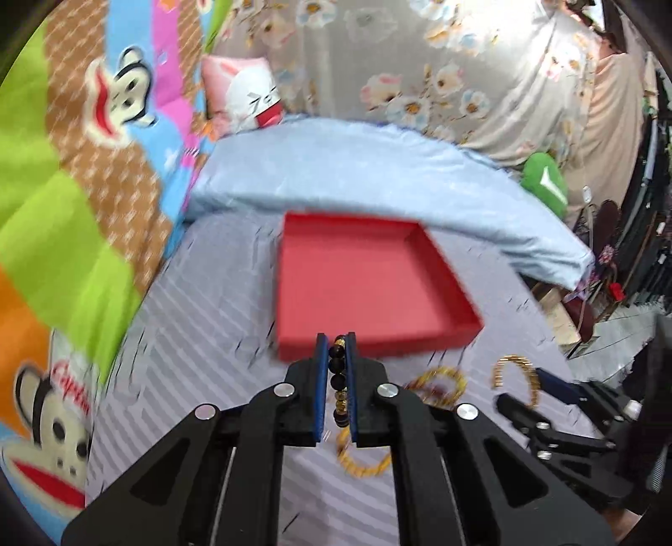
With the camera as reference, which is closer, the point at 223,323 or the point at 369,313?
the point at 223,323

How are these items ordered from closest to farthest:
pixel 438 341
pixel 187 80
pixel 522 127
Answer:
pixel 438 341
pixel 187 80
pixel 522 127

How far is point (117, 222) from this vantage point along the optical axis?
0.26 metres

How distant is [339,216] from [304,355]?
24.6 cm

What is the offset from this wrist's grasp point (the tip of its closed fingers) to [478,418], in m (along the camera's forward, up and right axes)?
(-0.075, -0.006, 0.040)

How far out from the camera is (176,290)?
30.9 centimetres

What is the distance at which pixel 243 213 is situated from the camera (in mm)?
471

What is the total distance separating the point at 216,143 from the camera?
679 mm

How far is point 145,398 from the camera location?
195 millimetres

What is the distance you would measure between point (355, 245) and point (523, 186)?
114.1 cm

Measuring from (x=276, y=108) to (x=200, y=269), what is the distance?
2.752ft

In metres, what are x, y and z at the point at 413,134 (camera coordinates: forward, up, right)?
(1.059, 0.656, 0.366)

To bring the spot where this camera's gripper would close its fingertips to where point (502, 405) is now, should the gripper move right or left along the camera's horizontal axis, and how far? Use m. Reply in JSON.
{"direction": "right", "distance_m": 0.124}

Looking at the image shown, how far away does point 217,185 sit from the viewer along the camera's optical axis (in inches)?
18.63

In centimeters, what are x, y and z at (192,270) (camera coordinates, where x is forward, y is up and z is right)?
(34.3, 0.4, -21.2)

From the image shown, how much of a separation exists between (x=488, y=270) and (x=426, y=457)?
494 millimetres

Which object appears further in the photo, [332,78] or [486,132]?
[486,132]

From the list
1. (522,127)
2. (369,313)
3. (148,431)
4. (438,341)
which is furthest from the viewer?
(522,127)

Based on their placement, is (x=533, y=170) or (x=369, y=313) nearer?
(x=369, y=313)

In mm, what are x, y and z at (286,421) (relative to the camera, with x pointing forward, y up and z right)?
(64, -42, -14)

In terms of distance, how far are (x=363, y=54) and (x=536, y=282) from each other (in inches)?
43.30

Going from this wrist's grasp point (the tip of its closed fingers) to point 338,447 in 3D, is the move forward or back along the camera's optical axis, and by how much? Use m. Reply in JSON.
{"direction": "forward", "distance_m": 0.075}

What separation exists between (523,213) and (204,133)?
1.06 m

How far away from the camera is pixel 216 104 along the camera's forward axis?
0.68 m

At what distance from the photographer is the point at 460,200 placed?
0.61 metres

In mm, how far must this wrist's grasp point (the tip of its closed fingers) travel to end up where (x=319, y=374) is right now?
48

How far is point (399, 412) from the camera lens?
6.4 centimetres
